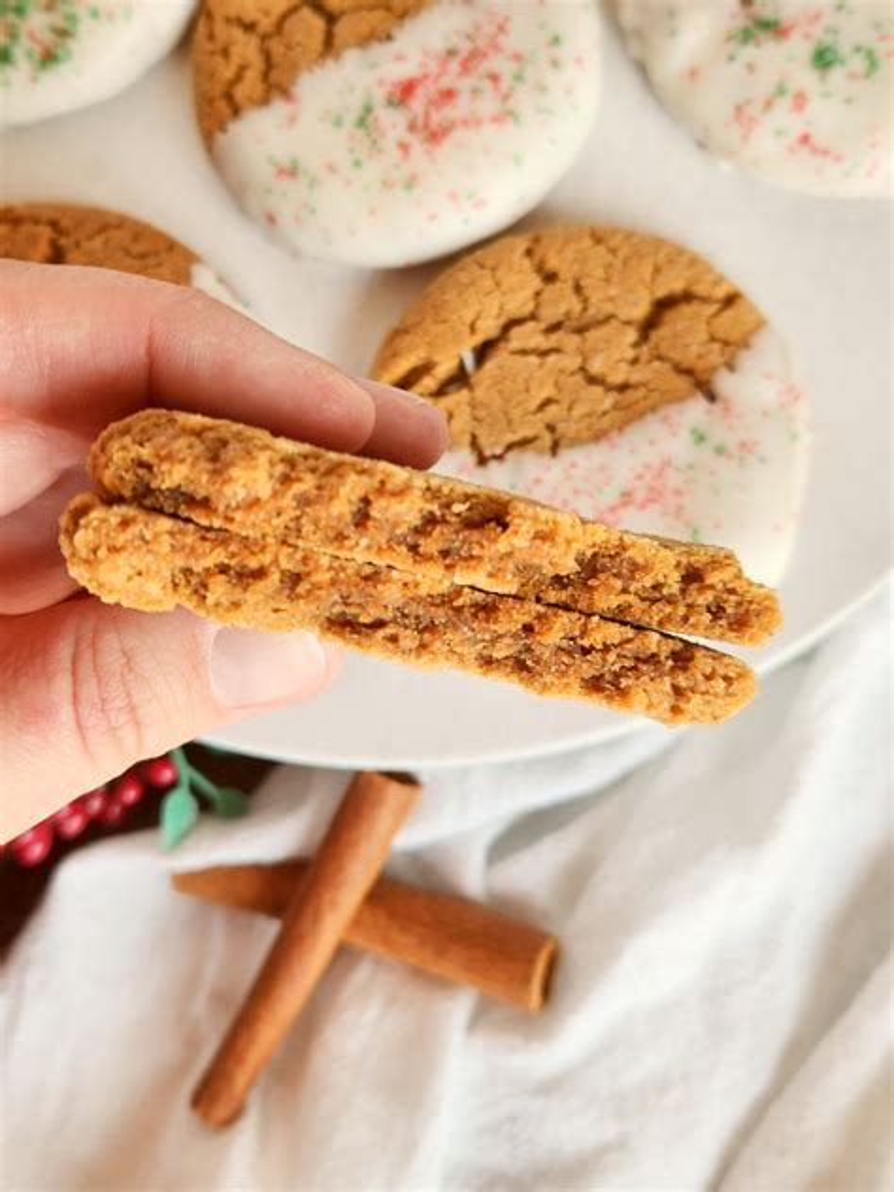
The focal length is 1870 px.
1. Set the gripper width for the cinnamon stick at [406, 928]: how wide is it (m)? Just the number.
0.012
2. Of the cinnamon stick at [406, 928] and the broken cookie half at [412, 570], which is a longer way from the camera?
cinnamon stick
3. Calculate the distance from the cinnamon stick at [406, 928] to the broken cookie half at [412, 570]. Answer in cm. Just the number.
11.9
